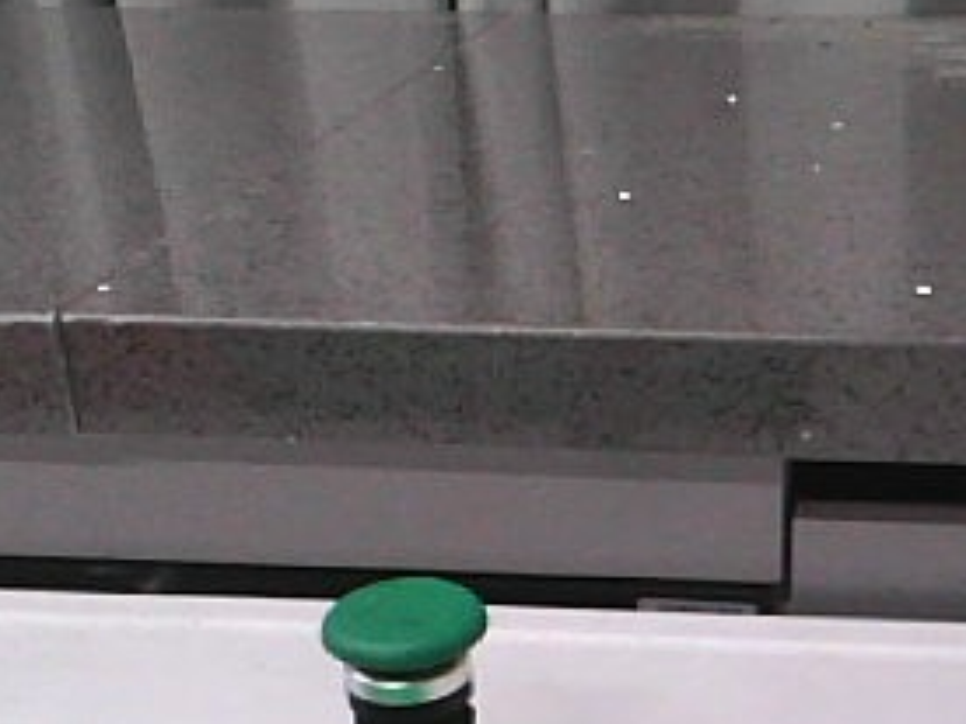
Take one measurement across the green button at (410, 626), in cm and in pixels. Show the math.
Actual size ≈ 3.6 cm
Endpoints: (323, 626), (484, 626)
Size in pixels = 484 - 323 = 161 px
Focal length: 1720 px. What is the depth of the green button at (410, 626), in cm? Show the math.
Depth = focal length * actual size / size in pixels = 1720 * 3.6 / 161 = 38.5 cm
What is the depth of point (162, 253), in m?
0.591
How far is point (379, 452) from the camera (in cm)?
55.5
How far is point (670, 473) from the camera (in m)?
0.546
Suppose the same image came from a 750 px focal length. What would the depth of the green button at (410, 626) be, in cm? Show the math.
Depth = focal length * actual size / size in pixels = 750 * 3.6 / 161 = 16.8 cm
